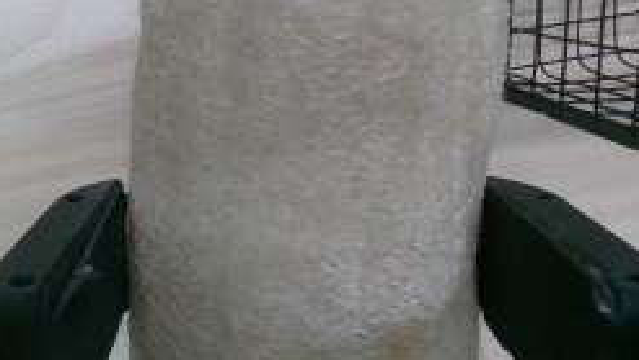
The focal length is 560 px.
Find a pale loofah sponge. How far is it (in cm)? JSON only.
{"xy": [322, 55], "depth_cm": 7.0}
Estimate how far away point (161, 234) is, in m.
0.082
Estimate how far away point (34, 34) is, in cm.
16.8
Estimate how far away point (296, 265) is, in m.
0.077
